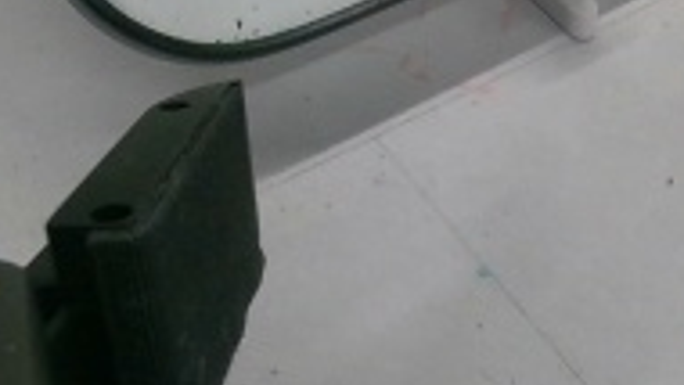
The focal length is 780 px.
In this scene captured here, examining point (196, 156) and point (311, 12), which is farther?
point (311, 12)

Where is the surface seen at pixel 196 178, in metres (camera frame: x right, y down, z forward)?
(-0.016, -0.002, 0.092)

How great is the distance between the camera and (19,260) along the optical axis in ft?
0.543

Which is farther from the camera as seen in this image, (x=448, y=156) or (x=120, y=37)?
(x=448, y=156)

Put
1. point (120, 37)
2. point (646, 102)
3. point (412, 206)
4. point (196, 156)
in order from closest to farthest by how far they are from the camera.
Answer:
point (196, 156) < point (120, 37) < point (412, 206) < point (646, 102)

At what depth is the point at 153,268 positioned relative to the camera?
0.262 feet

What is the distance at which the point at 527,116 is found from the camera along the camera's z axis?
0.193m

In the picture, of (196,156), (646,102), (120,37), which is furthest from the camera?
(646,102)

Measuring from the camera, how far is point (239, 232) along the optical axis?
0.356ft

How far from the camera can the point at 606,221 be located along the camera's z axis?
0.175 meters

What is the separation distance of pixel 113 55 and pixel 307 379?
0.317ft

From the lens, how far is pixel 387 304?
161mm

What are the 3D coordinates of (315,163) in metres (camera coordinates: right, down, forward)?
(-0.005, -0.006, 0.182)

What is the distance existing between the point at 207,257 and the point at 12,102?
0.115 m

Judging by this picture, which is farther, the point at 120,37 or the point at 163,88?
the point at 163,88

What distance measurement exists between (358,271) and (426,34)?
0.075 meters

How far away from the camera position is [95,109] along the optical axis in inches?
7.46

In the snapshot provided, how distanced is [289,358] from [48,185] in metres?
0.066

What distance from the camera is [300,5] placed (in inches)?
6.41

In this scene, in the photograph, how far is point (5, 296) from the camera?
0.079m

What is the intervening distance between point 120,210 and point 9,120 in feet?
0.383

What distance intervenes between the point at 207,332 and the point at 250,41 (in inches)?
3.17

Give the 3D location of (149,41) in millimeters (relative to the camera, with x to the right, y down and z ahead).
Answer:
(-35, -28, 153)
